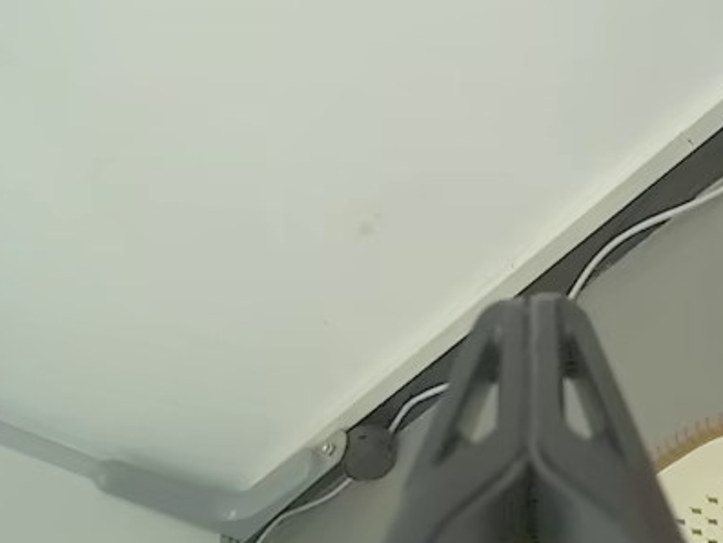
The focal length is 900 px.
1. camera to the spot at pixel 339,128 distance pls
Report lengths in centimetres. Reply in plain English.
The z-distance from the camera to the spot at pixel 339,128 is 70.5 cm.
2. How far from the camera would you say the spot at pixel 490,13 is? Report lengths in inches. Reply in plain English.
The distance from the camera to the spot at pixel 490,13 is 25.2 in.
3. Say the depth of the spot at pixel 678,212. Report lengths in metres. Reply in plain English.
From the viewpoint of this photo, the spot at pixel 678,212 is 0.725 m away.
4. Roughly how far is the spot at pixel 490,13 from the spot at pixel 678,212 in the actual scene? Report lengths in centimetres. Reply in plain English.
Taking depth into account, the spot at pixel 490,13 and the spot at pixel 678,212 are 23.5 cm apart.
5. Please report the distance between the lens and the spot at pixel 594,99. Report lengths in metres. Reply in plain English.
In camera coordinates, the spot at pixel 594,99 has a depth of 0.686 m.
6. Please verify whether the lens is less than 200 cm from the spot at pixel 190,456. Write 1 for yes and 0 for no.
1
